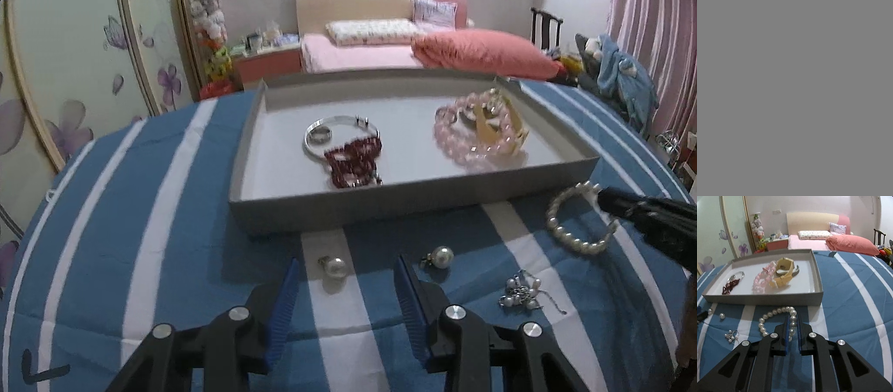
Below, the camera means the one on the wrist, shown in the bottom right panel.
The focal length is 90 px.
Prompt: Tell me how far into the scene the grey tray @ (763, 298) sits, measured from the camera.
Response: around 0.155 m

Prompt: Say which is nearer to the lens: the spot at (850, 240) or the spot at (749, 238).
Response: the spot at (850, 240)

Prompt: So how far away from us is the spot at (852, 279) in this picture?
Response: around 0.214 m

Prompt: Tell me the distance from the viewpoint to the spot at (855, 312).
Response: around 0.147 m

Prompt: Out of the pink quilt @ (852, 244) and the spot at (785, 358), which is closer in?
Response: the spot at (785, 358)

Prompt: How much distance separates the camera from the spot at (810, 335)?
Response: around 0.072 m

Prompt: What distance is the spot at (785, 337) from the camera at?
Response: around 0.075 m

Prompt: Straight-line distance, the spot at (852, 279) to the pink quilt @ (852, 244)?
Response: around 0.967 m

